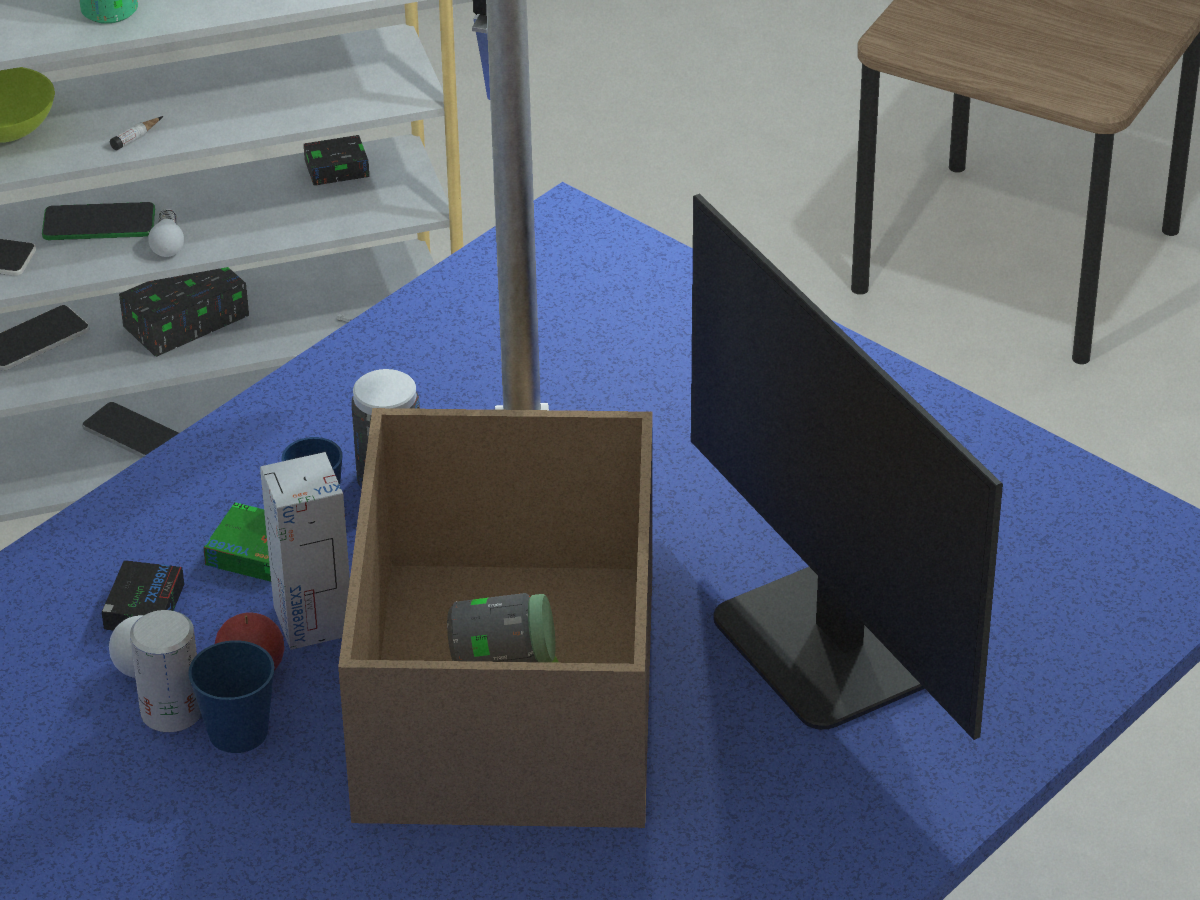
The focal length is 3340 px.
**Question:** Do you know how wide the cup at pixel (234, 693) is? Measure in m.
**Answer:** 0.08 metres.

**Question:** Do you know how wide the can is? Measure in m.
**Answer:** 0.06 metres.

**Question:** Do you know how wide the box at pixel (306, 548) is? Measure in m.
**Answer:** 0.08 metres.

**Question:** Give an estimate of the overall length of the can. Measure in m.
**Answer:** 0.13 metres.

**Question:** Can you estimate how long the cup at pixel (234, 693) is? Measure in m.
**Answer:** 0.11 metres.

